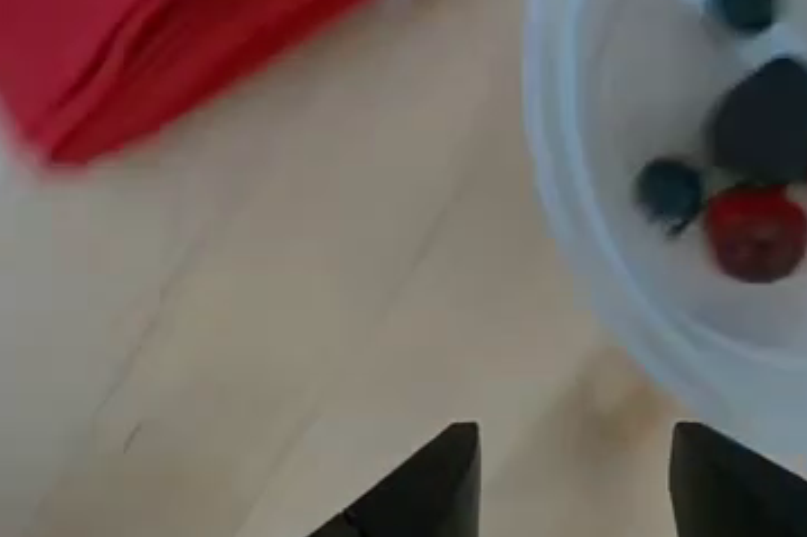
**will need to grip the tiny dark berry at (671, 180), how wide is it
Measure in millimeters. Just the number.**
16

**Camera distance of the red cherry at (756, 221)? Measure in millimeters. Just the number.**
164

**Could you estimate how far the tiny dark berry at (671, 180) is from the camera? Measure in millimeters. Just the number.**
169

